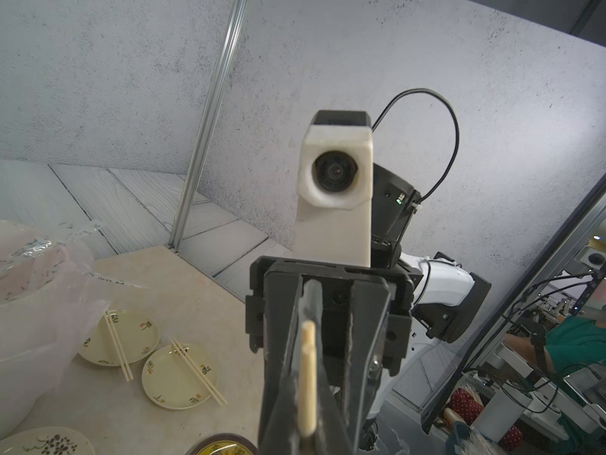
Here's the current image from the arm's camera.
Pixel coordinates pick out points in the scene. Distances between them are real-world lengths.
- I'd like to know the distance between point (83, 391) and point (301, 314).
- 524 millimeters
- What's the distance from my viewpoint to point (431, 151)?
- 659 millimeters
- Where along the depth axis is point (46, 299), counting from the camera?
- 286 millimeters
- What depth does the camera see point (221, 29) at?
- 741 millimeters
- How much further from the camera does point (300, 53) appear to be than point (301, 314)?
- 597 millimeters
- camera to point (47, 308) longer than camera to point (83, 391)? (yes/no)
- No
